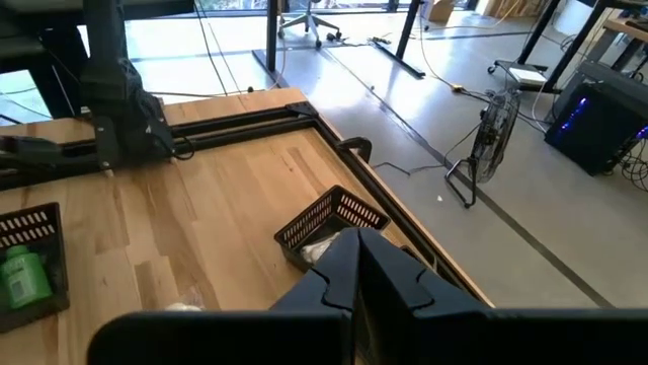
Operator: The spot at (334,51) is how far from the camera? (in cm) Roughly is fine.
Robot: about 322 cm
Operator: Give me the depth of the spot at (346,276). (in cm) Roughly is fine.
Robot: about 7 cm
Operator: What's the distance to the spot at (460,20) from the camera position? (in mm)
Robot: about 4593 mm
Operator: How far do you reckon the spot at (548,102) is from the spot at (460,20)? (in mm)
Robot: about 2114 mm
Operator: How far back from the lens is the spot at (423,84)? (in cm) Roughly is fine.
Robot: about 300 cm
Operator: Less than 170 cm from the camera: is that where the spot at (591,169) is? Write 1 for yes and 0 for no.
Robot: 0
